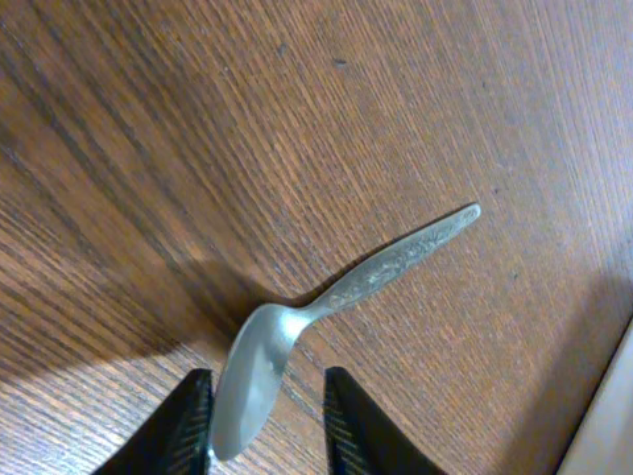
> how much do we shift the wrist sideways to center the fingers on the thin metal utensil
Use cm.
right by 0.2 cm
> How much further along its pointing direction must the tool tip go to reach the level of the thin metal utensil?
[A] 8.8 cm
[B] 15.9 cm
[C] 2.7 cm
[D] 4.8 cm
C
